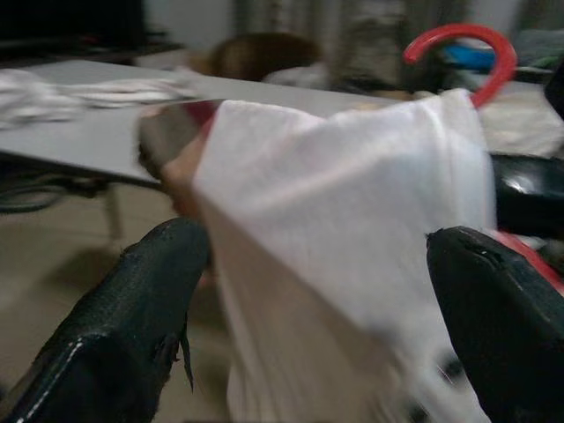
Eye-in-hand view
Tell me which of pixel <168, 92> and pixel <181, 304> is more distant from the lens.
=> pixel <168, 92>
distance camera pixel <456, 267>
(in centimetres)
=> 8.4
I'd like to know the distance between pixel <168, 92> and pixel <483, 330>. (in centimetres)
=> 84.7
